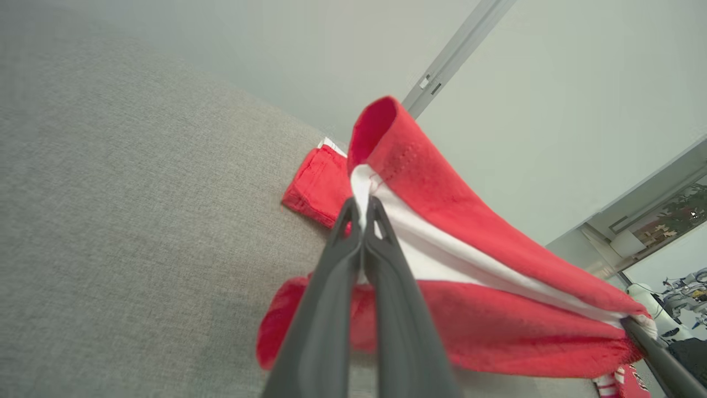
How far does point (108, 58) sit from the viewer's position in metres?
0.245

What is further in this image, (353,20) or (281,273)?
(353,20)

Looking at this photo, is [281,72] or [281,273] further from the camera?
[281,72]

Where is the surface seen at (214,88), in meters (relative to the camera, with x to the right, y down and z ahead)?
(-0.163, -0.121, 0.311)

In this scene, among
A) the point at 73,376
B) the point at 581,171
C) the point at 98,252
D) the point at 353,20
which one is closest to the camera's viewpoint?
the point at 73,376

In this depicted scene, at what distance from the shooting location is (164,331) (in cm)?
13.8

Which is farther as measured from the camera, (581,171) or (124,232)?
(581,171)

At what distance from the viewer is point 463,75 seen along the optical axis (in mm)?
657

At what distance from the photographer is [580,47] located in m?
0.611

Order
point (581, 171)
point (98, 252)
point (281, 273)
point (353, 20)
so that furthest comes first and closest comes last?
1. point (581, 171)
2. point (353, 20)
3. point (281, 273)
4. point (98, 252)

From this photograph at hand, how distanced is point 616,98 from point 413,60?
0.571 metres

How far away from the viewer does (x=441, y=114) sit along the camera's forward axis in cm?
72.2

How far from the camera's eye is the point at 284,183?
0.266 metres

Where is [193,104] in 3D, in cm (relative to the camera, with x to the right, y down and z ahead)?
(-16.4, -8.9, 27.1)

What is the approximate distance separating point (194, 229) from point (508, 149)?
2.787ft

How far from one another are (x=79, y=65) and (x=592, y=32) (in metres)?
0.908

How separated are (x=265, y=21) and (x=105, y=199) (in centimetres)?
54.1

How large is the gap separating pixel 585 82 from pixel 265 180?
0.839 metres

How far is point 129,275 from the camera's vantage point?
144mm

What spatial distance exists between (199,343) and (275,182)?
14.8 cm

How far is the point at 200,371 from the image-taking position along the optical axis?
13.6 cm

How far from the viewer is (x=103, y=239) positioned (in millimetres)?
148

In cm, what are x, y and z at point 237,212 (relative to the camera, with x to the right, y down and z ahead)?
(-9.1, 1.7, 21.1)
